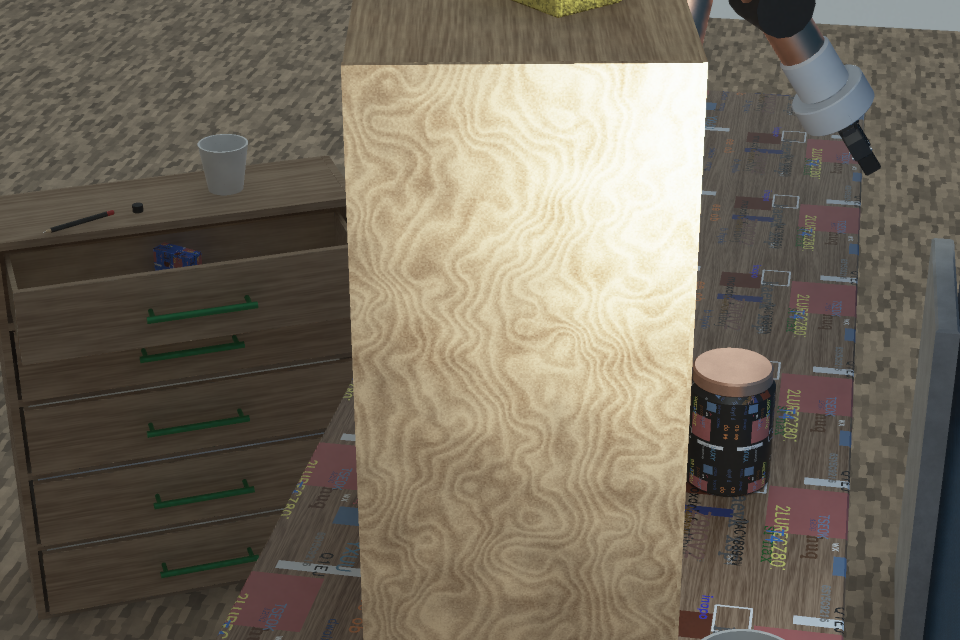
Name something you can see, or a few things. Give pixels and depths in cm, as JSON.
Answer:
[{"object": "jar", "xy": [731, 422], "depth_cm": 182.3}]

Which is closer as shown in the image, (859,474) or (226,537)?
(226,537)

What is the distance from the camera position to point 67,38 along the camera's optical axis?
19.209 ft

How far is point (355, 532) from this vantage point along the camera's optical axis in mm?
1814

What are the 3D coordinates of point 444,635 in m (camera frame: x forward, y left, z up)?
(1.523, 0.028, -0.251)

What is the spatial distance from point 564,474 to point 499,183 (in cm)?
24.5

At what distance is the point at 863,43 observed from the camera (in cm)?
578.0

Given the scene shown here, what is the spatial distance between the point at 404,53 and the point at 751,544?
68.3 centimetres

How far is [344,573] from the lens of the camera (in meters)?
1.75

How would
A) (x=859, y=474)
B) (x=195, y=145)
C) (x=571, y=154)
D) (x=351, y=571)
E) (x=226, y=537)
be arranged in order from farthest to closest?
(x=195, y=145) > (x=859, y=474) > (x=226, y=537) > (x=351, y=571) > (x=571, y=154)

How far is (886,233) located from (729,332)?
2.46 meters

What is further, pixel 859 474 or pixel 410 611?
pixel 859 474

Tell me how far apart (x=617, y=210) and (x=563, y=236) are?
43 millimetres

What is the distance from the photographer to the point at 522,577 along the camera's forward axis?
1.50 meters

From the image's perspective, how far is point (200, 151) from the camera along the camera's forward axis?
299.8 centimetres

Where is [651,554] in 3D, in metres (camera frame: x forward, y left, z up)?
(1.489, -0.134, -0.183)

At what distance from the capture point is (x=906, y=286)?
428.1 centimetres

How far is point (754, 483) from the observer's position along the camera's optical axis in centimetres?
186.1
